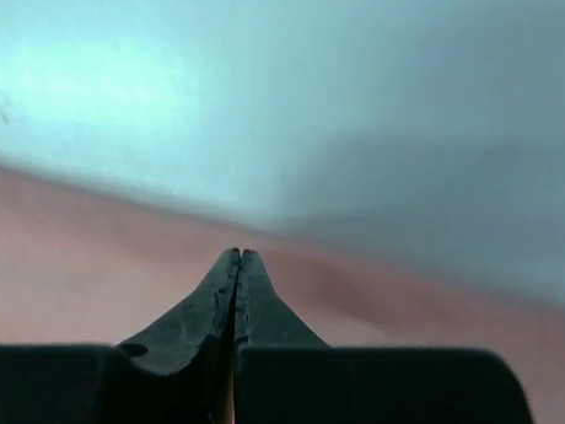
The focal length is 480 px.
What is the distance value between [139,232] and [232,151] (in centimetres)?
4.7

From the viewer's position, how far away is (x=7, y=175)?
174 mm

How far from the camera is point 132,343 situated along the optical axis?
7.9cm

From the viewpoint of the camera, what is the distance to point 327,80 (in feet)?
0.55

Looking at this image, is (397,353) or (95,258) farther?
(95,258)

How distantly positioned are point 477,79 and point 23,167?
16.5 cm

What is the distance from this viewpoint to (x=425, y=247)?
0.18 metres

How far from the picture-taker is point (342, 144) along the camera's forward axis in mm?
172

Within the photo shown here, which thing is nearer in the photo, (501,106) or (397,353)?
(397,353)

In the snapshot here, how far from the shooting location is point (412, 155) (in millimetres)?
172

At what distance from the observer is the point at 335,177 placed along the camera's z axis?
0.17 meters

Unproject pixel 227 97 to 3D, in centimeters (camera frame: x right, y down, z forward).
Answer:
(-1.9, -4.0, 16.8)

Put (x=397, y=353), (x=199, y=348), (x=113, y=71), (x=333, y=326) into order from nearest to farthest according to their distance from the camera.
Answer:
(x=397, y=353) < (x=199, y=348) < (x=113, y=71) < (x=333, y=326)

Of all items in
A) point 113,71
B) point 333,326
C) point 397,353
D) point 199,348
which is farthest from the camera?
point 333,326

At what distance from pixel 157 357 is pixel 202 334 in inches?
0.53

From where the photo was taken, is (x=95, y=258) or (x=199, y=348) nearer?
(x=199, y=348)

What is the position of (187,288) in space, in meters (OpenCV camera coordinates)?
(-0.037, 0.029, 0.185)

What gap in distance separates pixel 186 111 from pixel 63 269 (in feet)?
0.26

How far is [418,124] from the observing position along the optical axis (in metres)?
0.17

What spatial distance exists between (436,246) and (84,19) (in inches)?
5.88

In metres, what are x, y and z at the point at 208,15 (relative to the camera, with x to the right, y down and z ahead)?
(-0.025, -0.067, 0.161)

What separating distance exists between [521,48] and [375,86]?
0.163 ft

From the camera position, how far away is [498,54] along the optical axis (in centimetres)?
16.4
